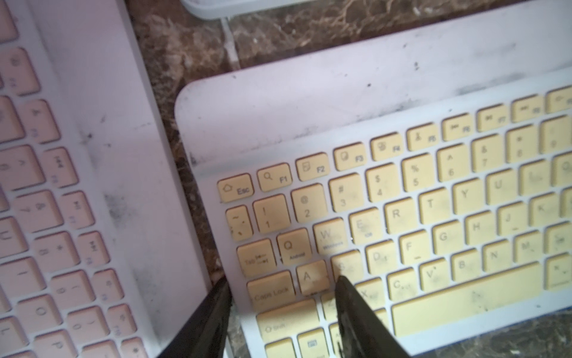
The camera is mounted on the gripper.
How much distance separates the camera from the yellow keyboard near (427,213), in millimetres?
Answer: Looks like 93 millimetres.
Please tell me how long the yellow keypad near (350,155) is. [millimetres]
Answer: Estimated 14 millimetres.
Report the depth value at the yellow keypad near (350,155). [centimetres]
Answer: The camera is 9 centimetres from the yellow keypad near (350,155).
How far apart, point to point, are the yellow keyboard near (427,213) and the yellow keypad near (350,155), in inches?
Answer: It's about 2 inches.
